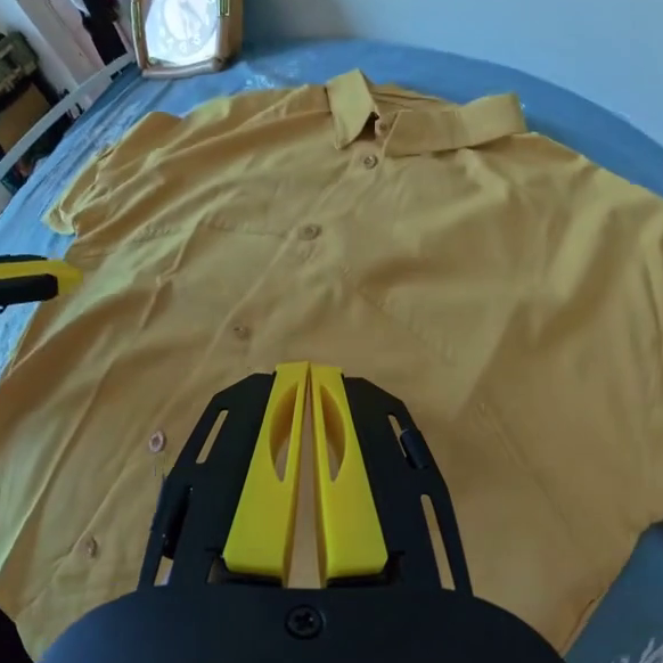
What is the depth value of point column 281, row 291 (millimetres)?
271 millimetres

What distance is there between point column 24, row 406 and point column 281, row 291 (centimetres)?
34.5 centimetres

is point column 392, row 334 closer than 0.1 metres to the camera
no

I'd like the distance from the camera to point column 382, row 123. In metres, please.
0.314 metres

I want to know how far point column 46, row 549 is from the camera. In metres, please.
0.189 metres

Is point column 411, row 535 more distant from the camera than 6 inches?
no

